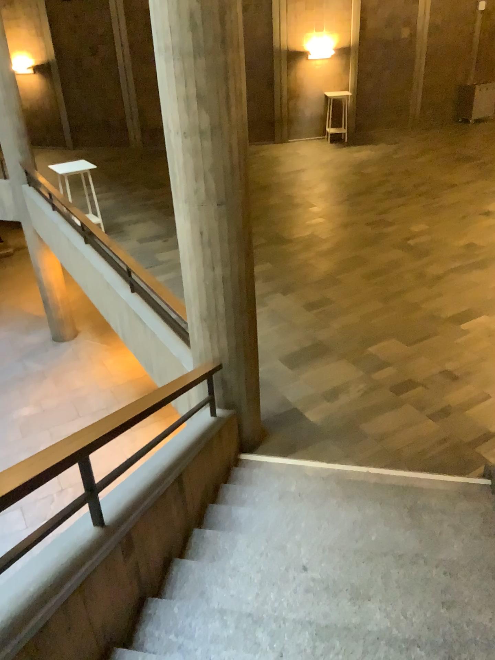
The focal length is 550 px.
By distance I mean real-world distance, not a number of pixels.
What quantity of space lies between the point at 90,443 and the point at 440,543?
208 cm

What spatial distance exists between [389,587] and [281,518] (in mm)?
827

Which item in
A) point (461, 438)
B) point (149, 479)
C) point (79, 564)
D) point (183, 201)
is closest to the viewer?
point (79, 564)

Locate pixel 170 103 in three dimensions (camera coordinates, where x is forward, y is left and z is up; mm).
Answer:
(3297, 456, 1312)

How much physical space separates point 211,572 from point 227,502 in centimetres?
85

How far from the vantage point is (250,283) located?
4086 millimetres

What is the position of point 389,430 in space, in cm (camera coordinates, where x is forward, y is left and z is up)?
(488, -126, -95)

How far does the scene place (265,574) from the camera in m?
2.70

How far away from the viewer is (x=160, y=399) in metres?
2.74

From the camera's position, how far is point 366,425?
4984 mm

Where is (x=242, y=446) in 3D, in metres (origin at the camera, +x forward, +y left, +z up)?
(4.55, 0.03, -1.01)

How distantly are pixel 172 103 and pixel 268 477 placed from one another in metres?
2.61

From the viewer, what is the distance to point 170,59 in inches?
124

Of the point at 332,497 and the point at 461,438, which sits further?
the point at 461,438

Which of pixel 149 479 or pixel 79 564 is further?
pixel 149 479

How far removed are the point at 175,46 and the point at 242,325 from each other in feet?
6.27

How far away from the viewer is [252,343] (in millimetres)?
4281

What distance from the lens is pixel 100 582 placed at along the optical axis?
2.02m

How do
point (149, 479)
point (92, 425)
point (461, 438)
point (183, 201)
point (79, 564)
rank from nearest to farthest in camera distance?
1. point (79, 564)
2. point (92, 425)
3. point (149, 479)
4. point (183, 201)
5. point (461, 438)

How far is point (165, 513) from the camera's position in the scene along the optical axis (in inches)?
108

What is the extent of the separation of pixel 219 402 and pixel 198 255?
1203mm

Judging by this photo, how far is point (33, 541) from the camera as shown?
1.87 metres

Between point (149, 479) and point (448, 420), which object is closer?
point (149, 479)
